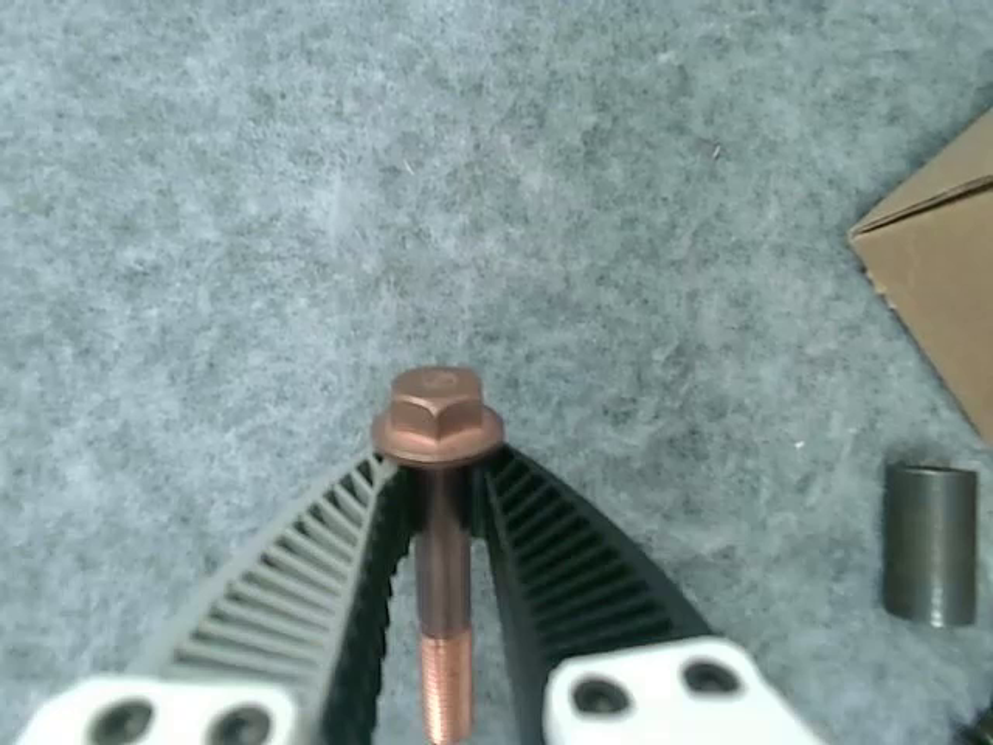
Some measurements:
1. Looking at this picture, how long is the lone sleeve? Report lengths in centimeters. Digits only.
3.5
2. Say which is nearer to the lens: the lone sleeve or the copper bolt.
copper bolt
